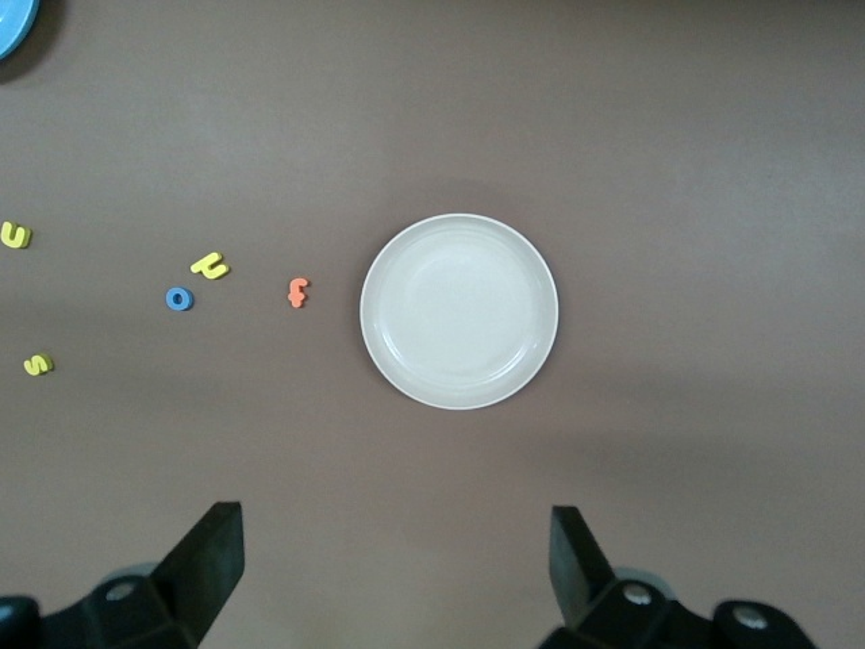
Query: Give the two-axis move, ignoring depth, that centers the gripper on the beige plate near 460,311.
Result: Right: 0.040 m, up: 0.031 m.
Query: Tell me how much farther the gripper must advance to line up with the beige plate near 460,311.
Result: 0.385 m.
